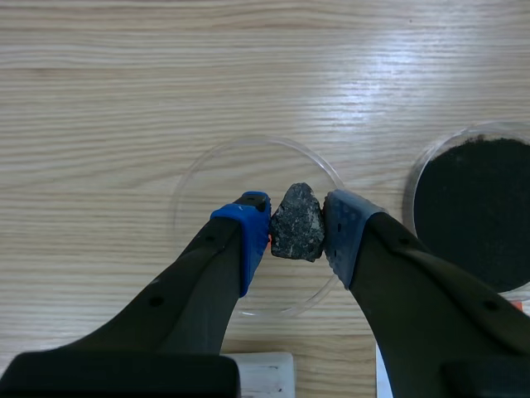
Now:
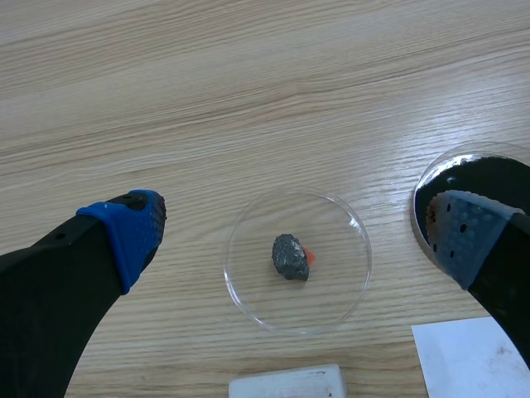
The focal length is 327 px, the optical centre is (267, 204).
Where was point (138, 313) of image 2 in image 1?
[53, 272]
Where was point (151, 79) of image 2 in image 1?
out of view
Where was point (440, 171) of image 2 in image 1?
[449, 147]
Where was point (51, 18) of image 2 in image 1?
out of view
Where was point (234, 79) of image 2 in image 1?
out of view
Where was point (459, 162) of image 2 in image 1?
[475, 140]
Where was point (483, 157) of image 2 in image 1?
[502, 137]
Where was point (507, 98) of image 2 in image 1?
out of view
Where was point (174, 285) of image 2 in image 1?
[101, 243]
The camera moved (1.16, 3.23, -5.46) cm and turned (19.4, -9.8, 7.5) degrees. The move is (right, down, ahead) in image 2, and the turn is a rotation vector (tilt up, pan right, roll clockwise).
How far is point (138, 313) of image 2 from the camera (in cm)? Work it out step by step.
Match in image 1: (53, 272)
Lens distortion: small
With the camera's turn undone = (53, 272) rotated by (-19.4, 9.8, -7.5) degrees = (119, 415)
Disparity in y = 415 - 313 = 102 px
Pixels from centre = 415 - 204 = 211 px
Depth = (focal length · move down - pixels from centre · move ahead) / disparity = (327 · 3.23 - 211 · (-5.46)) / 102 = (1056.21 - (-1152.06)) / 102 = 2208.27 / 102 = 21.6 cm
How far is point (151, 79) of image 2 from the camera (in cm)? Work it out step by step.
Match in image 1: out of view, so can't triangulate
Depth ≈ 28.7 cm
